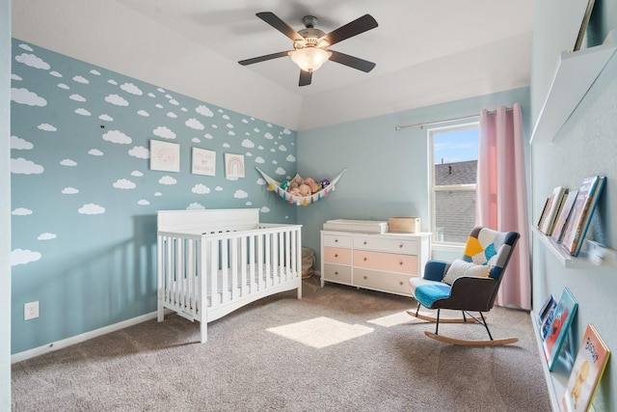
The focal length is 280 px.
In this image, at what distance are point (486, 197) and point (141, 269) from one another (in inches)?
131

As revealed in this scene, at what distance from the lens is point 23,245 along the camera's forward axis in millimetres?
1910

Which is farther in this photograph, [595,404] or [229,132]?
[229,132]

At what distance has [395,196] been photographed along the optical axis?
344 cm

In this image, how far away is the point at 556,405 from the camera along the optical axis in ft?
3.93

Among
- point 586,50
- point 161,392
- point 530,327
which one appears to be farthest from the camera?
point 530,327

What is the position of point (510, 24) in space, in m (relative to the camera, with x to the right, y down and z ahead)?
(1.58, -1.42, 2.21)

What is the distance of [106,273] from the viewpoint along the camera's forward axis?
230 centimetres

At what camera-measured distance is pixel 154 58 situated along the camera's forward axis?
242 cm

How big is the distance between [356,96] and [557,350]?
2.99 meters

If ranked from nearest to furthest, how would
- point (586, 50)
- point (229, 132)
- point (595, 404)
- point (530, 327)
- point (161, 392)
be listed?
point (586, 50), point (595, 404), point (161, 392), point (530, 327), point (229, 132)

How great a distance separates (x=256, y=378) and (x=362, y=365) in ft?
2.18

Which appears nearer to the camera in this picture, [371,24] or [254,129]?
[371,24]

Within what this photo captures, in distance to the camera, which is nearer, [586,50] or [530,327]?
[586,50]

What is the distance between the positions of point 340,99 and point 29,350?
3662mm

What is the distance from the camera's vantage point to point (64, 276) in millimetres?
2084

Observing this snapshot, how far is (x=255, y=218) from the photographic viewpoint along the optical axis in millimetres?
3543

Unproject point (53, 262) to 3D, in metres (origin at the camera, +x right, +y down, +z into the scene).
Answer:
(-1.85, 0.41, 2.04)

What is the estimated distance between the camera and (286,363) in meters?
1.82

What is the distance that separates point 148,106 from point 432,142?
9.80 feet

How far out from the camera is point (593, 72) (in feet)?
2.47

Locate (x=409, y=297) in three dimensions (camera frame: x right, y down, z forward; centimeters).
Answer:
(110, 100, 306)

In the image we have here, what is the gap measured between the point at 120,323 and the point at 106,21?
7.74 feet
